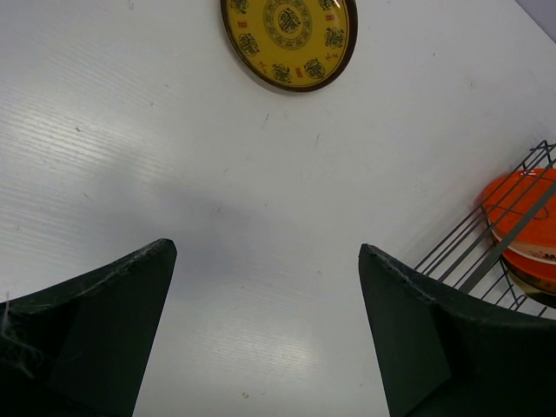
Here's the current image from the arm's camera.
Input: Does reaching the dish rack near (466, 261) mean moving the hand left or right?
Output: right
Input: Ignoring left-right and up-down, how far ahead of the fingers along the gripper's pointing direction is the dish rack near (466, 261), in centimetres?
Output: approx. 17.1 cm
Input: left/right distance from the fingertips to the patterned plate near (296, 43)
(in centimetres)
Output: 2.2 cm to the right
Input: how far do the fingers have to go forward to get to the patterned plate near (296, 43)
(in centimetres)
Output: approx. 26.4 cm
